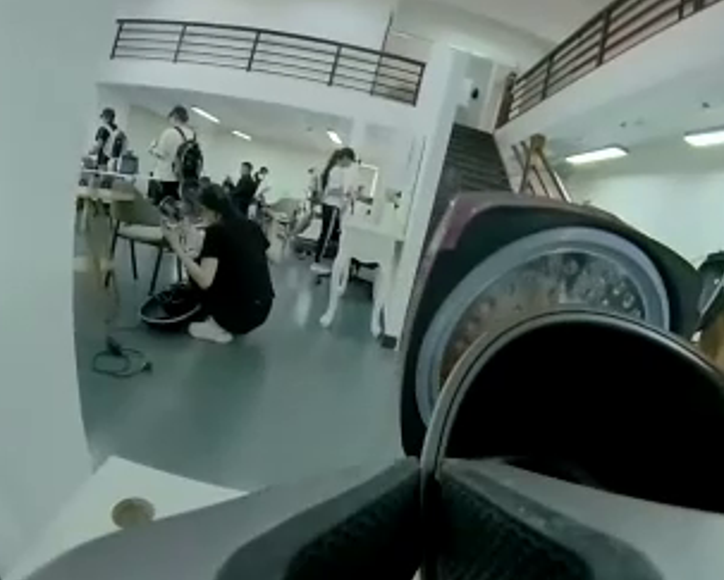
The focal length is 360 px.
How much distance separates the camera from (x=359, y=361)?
225.3cm

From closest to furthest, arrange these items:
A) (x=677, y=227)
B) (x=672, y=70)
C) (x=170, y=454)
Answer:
(x=170, y=454) → (x=672, y=70) → (x=677, y=227)

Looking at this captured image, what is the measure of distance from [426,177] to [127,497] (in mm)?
2234

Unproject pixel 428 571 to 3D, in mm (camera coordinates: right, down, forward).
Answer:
(19, 93, 99)

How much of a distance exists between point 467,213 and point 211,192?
203.2cm

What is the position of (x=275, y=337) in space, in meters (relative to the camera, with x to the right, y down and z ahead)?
(-0.561, 0.309, 2.335)

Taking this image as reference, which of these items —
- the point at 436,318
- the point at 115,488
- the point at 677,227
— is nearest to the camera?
the point at 436,318

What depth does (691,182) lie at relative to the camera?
260.2 centimetres

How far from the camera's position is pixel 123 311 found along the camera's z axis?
2124 mm

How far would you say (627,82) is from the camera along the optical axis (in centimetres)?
233.0

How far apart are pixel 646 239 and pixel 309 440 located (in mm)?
1492

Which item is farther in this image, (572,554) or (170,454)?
(170,454)

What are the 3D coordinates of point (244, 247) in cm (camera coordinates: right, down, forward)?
(-64.5, -23.4, 196.4)

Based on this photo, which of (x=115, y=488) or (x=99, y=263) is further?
(x=99, y=263)

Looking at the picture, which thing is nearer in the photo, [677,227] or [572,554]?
[572,554]

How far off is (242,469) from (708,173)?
4304 millimetres

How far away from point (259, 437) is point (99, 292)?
1.745 m

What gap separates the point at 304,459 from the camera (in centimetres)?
135.8

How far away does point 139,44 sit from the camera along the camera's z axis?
5033 millimetres

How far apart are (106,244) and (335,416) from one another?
2056 mm

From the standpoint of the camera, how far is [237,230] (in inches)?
76.69

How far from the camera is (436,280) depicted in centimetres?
22.7

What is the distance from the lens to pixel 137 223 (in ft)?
7.648
